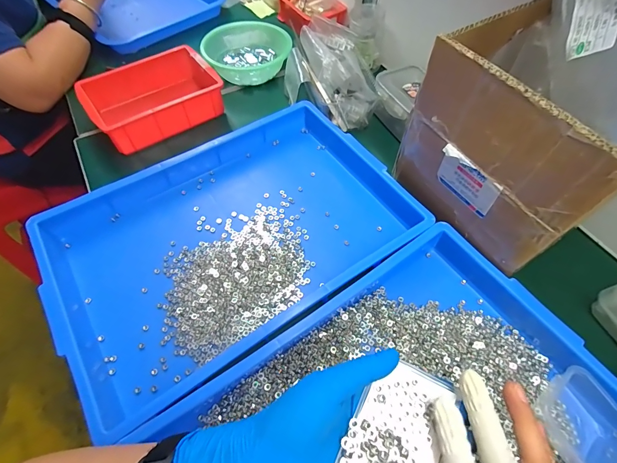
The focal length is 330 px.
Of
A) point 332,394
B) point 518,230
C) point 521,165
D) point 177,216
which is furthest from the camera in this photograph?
point 177,216

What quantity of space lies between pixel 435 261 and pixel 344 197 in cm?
15.3

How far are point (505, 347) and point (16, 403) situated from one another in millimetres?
1425

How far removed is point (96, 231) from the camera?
44.1cm

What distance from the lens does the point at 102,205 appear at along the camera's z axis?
0.436 meters

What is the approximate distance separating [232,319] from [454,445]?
0.256 metres

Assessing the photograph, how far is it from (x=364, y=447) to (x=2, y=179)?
1.031 metres

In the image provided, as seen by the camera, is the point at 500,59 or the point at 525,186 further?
the point at 500,59

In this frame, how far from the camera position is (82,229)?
43.4 centimetres

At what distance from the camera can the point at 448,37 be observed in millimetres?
312

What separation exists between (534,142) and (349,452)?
0.284 m

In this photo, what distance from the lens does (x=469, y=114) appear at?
32.4 cm

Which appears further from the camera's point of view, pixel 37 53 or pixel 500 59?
pixel 37 53

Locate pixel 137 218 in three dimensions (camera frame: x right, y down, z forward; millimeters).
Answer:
(-238, -18, 457)

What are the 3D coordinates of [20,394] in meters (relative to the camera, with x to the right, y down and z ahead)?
(-0.949, 0.537, 1.083)

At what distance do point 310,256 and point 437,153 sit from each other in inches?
7.82

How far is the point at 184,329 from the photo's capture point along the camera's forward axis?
37.6cm

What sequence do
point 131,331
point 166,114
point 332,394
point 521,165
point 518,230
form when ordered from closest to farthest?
point 332,394
point 521,165
point 518,230
point 131,331
point 166,114

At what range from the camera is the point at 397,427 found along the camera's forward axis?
0.216 metres

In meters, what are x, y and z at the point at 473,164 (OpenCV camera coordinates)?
(0.174, -0.070, 0.347)

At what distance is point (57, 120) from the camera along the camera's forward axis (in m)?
0.708

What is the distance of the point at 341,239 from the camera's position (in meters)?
0.446

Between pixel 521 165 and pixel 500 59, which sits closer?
pixel 521 165
